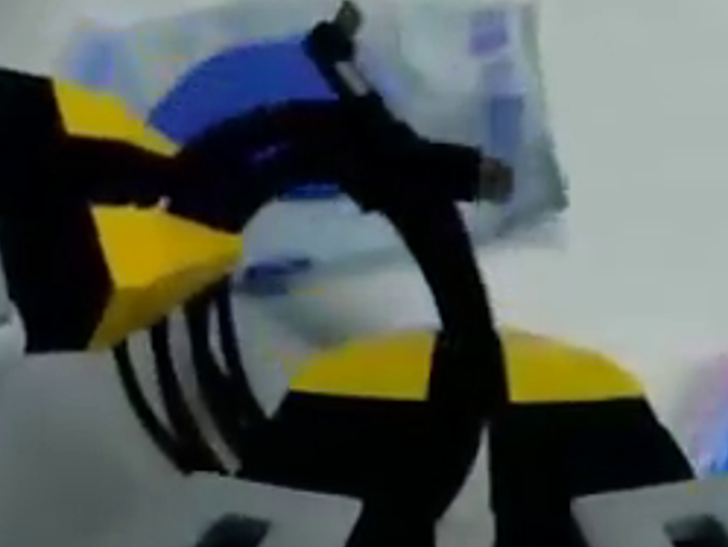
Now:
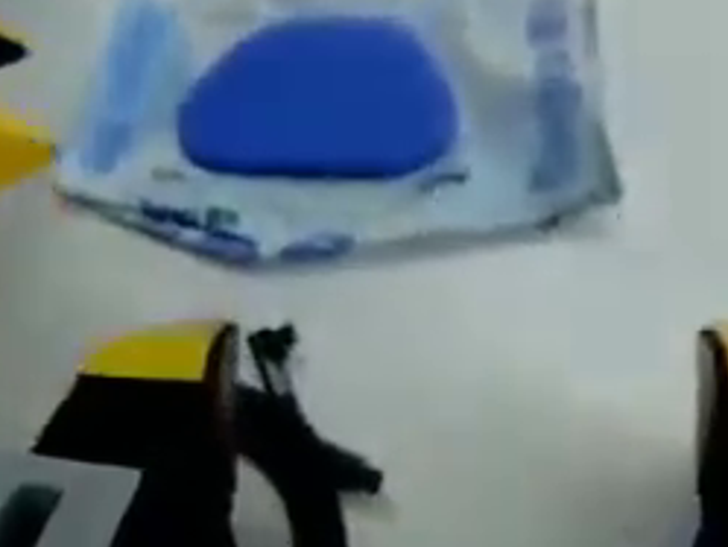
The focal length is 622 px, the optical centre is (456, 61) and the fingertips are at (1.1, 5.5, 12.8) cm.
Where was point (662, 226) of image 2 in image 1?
[610, 228]
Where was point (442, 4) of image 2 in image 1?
[384, 21]
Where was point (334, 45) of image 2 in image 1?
[280, 68]
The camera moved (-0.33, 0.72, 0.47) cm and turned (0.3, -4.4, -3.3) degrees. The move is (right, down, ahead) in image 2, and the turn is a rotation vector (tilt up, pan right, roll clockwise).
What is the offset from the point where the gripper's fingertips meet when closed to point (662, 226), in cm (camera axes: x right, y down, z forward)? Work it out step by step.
Match in image 1: (610, 228)
Lens distortion: large, but it mostly cancels out here
With the camera's turn undone = (610, 228) rotated by (-0.3, 4.4, 3.3) degrees = (652, 245)
Shift in y = 245 − 226 = 19 px
Pixels from centre = 245 − 61 = 184 px
Depth = (focal length × move down − pixels from centre × move ahead) / shift = (622 × 0.72 − 184 × 0.47) / 19 = (447.84 − 86.48) / 19 = 361.36 / 19 = 19.0 cm
Right of the camera ≈ 6.7 cm
Down from the camera ≈ 5.4 cm
From the fingertips = (right, down, depth) − fingertips = (6.7, 5.4, 19.0) − (1.1, 5.5, 12.8) = (5.6, -0.1, 6.2) cm
Between the fingers? no
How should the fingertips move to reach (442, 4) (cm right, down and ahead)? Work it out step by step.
Match in image 1: (384, 21)
Lens distortion: small
With the camera's turn undone = (384, 21) rotated by (-0.3, 4.4, 3.3) degrees = (434, 22)
Shift in y = 22 − 4 = 18 px
Pixels from centre = 22 − 61 = -39 px
Depth = (focal length × move down − pixels from centre × move ahead) / shift = (622 × 0.72 − (-39) × 0.47) / 18 = (447.84 − (-18.33)) / 18 = 466.17 / 18 = 25.9 cm
Right of the camera = (x − centre x) × depth / focal length = (442 − 456) × 25.9 / 622 = -0.6 cm
Down from the camera = (y − centre y) × depth / focal length = (4 − 61) × 25.9 / 622 = -2.4 cm
From the fingertips = (right, down, depth) − fingertips = (-0.6, -2.4, 25.9) − (1.1, 5.5, 12.8) = (-1.7, -7.9, 13.1) cm
Between the fingers? no
